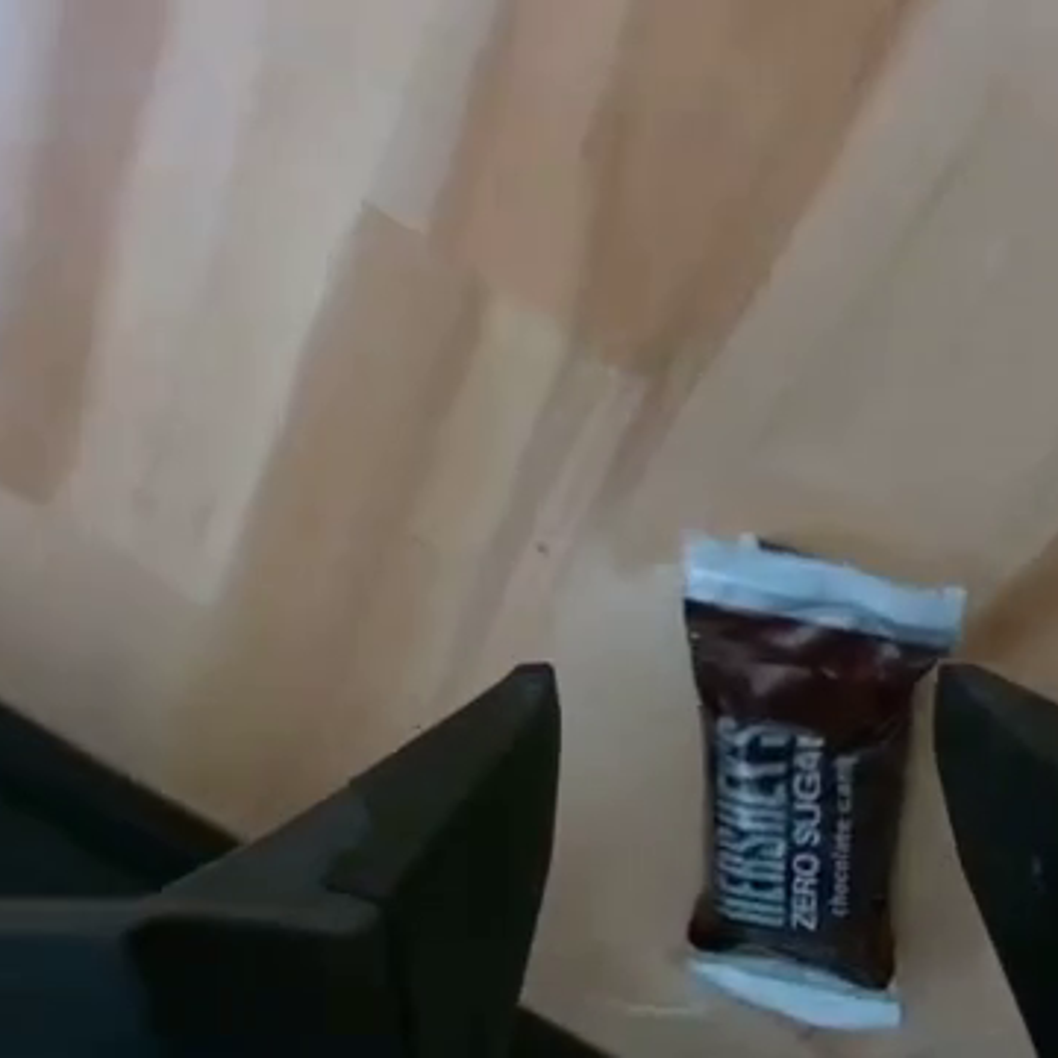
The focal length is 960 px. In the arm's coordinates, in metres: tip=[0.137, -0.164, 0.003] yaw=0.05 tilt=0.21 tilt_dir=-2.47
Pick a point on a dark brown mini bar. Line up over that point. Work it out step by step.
Dark brown mini bar: at (789, 818)
Where the gripper would land: (755, 682)
Offset right in the image ≈ 0.005 m
Offset up in the image ≈ -0.021 m
Image right, in the arm's axes = (cos(yaw), sin(yaw)) = (cos(0.05), sin(0.05)) = (0.999, 0.050)
Image up, in the arm's axes = (-sin(yaw), cos(yaw)) = (-0.050, 0.999)
Move = offset right × image right + offset up × image up = 0.005 × (0.999, 0.050) + (-0.021) × (-0.050, 0.999) = (0.006, -0.021) m
Target = tip + move = (0.137, -0.164) + (0.006, -0.021) = (0.143, -0.185) m
Distance to move = √(0.006² + (-0.021)²) = 0.022 m
Lined up before the move (within 0.02 m)? 0.022 ≥ 0.02, so no
